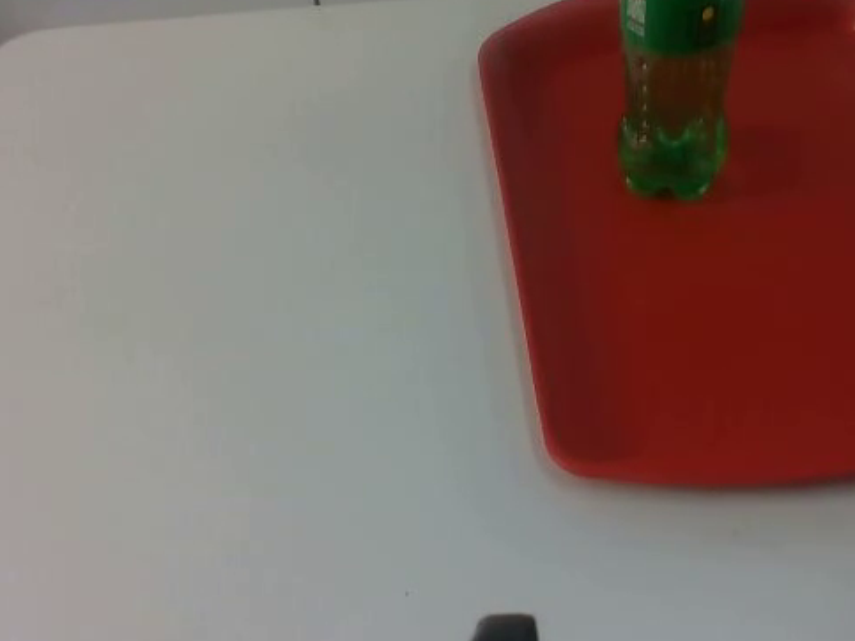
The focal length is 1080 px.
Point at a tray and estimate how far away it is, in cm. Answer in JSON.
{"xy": [792, 353], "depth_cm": 51.8}
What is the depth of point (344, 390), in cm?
51.1
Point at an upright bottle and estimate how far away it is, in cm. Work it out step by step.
Position in the image: (671, 69)
Edges: (625, 72), (728, 72)
Size in pixels = 728 - 625 = 103 px
Physical size: about 5.0 cm
Distance from the camera = focal length * physical size / size in pixels = 1080 * 5.0 / 103 = 52.4 cm
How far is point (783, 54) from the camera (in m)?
0.677
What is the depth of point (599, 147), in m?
0.621
